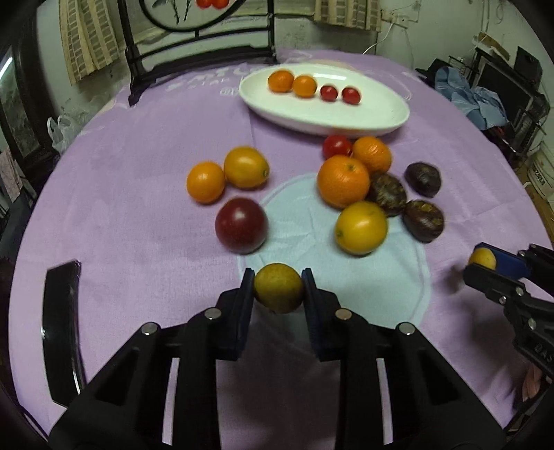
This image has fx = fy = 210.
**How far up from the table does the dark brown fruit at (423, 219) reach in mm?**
21mm

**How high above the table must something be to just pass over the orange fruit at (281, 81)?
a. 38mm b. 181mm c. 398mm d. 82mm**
a. 38mm

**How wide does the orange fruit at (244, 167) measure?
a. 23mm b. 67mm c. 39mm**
c. 39mm

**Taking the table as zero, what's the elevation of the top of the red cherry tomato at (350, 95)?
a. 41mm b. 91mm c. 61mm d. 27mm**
d. 27mm

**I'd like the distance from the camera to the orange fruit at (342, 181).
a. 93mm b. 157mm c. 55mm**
b. 157mm

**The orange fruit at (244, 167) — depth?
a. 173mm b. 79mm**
a. 173mm

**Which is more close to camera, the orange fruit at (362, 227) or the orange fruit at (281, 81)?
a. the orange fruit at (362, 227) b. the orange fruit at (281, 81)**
a. the orange fruit at (362, 227)

